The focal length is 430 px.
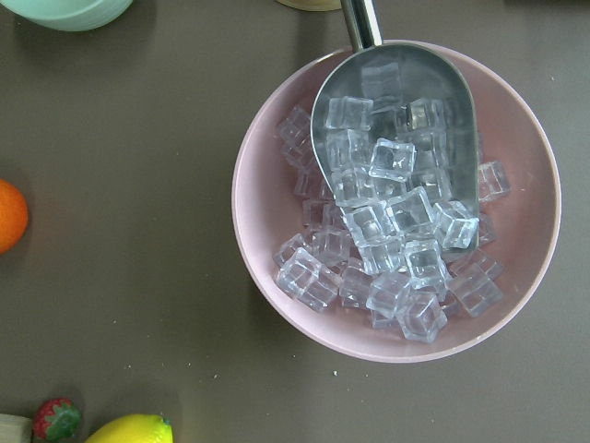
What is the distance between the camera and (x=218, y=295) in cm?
35.8

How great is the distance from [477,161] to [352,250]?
10.0cm

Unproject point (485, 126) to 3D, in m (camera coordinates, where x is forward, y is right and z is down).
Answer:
(0.297, 0.132, -0.065)

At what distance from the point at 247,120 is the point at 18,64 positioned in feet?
0.73

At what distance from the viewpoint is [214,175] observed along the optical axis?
36.9 cm

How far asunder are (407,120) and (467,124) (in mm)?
38

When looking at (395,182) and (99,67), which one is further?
(99,67)

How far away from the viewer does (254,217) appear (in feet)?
0.95

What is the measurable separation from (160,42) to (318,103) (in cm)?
20.1

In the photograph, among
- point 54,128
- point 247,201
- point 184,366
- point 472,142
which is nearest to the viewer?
point 472,142

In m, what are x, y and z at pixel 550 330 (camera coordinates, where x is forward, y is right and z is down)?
(0.338, 0.202, 0.088)

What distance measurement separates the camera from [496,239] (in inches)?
11.97

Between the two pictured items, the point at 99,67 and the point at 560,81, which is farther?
the point at 99,67

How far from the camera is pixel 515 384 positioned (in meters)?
0.34

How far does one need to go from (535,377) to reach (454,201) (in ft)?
0.58

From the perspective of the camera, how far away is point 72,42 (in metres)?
0.39

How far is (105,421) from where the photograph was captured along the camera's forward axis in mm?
353

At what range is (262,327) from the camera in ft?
1.16

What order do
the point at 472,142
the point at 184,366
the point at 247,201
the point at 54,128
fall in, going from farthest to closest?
the point at 54,128, the point at 184,366, the point at 247,201, the point at 472,142

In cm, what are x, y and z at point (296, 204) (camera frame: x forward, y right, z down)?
(34.3, 0.0, -1.3)

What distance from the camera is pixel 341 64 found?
25.3 cm

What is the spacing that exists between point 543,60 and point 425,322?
0.26 m

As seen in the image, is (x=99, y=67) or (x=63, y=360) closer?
(x=63, y=360)
